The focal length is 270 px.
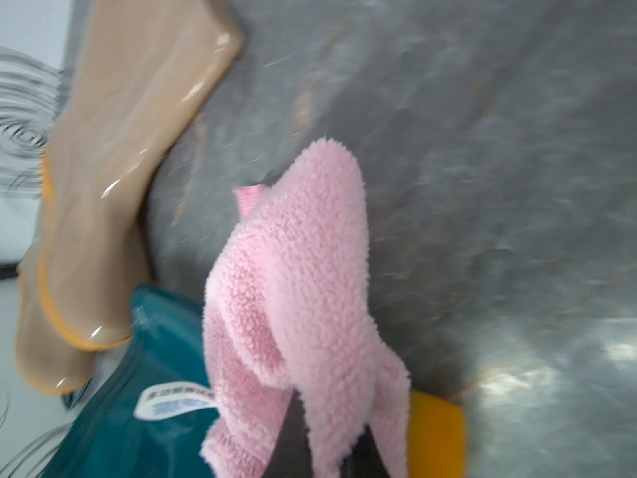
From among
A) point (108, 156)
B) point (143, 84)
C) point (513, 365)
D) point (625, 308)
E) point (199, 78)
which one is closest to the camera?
point (625, 308)

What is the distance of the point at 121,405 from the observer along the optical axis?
200 mm

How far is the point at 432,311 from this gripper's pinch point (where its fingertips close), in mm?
70

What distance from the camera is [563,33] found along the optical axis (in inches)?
3.84

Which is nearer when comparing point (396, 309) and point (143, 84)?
point (396, 309)

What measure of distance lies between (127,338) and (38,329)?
29.8 cm

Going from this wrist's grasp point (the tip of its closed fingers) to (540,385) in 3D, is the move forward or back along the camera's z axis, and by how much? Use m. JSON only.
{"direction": "forward", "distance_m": 0.021}

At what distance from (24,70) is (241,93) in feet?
1.562

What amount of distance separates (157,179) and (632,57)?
1.112 ft

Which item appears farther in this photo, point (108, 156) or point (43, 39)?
point (43, 39)

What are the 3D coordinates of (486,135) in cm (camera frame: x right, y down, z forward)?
(7.4, -4.3, 11.5)

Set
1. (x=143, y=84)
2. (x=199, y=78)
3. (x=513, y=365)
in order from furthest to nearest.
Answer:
(x=143, y=84) > (x=199, y=78) > (x=513, y=365)

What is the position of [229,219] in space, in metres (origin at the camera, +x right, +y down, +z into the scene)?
(-0.075, -0.015, 0.225)

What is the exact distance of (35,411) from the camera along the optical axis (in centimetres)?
64.2

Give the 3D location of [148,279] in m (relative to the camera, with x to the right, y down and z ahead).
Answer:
(-0.187, 0.041, 0.299)

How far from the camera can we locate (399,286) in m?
0.147

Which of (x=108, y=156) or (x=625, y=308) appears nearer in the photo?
(x=625, y=308)

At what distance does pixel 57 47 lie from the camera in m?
0.413

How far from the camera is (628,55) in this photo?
89mm

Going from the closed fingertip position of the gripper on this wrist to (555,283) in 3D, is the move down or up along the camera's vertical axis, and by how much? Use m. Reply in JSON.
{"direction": "up", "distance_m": 0.034}

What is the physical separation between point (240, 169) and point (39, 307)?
1.521 ft

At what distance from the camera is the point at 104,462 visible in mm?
180

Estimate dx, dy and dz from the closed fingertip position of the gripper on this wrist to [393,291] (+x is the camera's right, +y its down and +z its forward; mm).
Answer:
(35, -23, 55)

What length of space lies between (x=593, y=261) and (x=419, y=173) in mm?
75

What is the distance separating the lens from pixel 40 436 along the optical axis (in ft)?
2.065

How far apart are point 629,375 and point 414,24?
0.164m

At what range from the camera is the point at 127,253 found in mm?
275
